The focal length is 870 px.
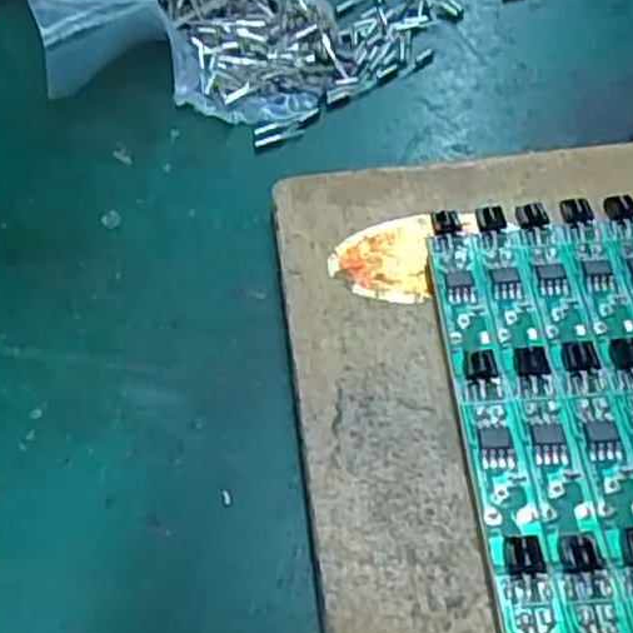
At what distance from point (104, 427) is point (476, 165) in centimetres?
9.1

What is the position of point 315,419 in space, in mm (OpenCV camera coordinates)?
(0, 17, 142)

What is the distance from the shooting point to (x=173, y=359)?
15.7cm

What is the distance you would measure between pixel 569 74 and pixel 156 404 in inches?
4.99

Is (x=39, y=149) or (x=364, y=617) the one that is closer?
(x=364, y=617)

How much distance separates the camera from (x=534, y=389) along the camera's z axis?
13.9cm

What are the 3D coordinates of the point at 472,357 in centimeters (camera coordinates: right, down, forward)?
(2.5, 0.6, 14.2)

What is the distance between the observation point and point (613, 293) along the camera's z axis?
151 mm

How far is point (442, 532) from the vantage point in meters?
0.13

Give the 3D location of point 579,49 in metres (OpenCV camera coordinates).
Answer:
(0.064, -0.065, 0.213)

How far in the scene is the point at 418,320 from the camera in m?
0.15

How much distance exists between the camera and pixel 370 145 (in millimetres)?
194

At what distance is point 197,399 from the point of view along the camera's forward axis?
0.499 ft

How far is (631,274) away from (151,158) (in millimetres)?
103

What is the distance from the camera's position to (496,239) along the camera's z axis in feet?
0.52

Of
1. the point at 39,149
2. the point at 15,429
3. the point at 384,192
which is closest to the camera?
the point at 15,429

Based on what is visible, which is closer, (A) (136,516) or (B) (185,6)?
(A) (136,516)

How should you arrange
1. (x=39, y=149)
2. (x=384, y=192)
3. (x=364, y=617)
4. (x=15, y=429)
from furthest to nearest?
(x=39, y=149)
(x=384, y=192)
(x=15, y=429)
(x=364, y=617)

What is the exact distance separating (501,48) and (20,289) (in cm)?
12.9

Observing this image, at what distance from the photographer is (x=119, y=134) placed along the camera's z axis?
0.20m

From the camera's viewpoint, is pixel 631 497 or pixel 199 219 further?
pixel 199 219

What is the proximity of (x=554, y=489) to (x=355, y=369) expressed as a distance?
0.123 ft

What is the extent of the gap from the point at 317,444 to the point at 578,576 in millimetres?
43
